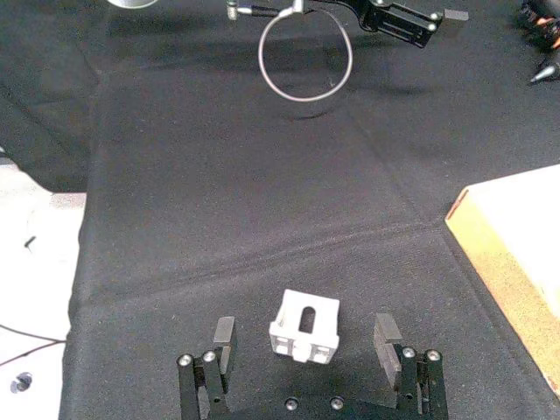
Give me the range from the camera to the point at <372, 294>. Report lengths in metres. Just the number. 0.228
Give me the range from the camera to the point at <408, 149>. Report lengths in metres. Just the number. 0.306
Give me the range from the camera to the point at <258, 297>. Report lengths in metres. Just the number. 0.227
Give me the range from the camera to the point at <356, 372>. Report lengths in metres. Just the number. 0.201
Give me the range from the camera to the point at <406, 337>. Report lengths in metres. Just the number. 0.212
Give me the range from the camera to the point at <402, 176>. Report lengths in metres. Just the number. 0.288
